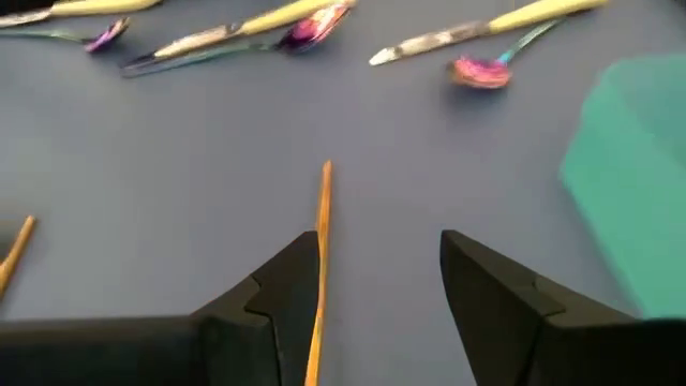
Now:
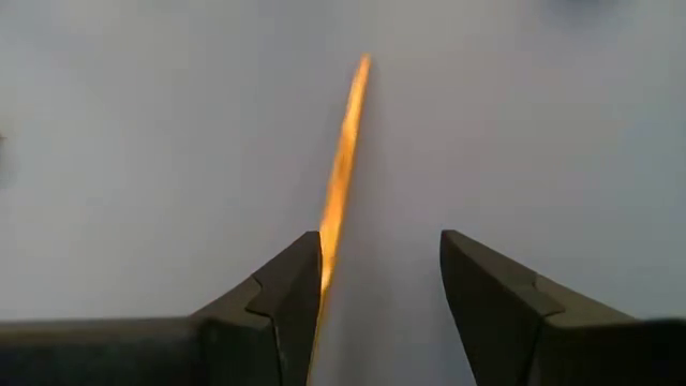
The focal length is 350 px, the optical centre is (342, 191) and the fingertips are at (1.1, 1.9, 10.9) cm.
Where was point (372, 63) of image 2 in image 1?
[334, 165]
